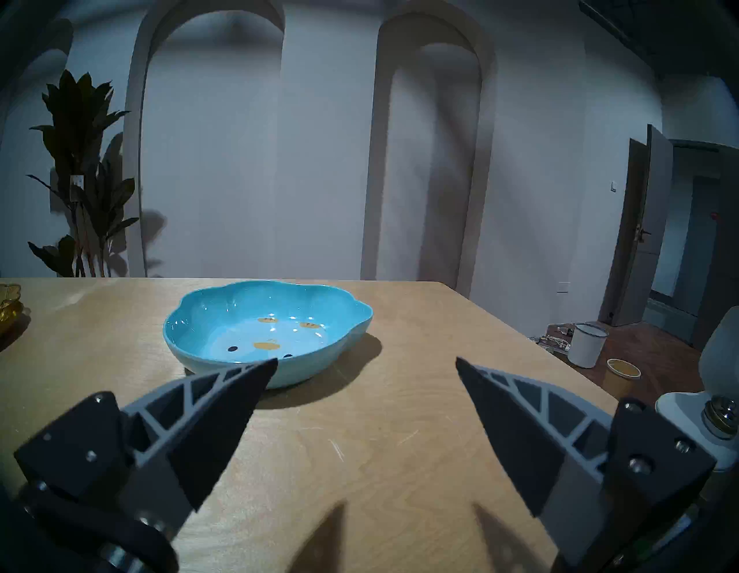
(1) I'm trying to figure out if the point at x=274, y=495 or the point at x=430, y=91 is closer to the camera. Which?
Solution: the point at x=274, y=495
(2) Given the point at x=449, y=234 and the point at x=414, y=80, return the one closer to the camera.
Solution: the point at x=414, y=80
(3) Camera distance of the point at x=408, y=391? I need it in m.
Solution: approx. 0.28m
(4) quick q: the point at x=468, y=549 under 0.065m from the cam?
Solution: no
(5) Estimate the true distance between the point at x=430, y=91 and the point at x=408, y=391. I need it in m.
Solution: approx. 1.97m
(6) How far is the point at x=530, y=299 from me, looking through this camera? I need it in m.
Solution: approx. 2.09m
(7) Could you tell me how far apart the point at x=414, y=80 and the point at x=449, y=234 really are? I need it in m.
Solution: approx. 1.03m
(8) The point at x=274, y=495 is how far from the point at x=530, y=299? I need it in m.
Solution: approx. 2.34m
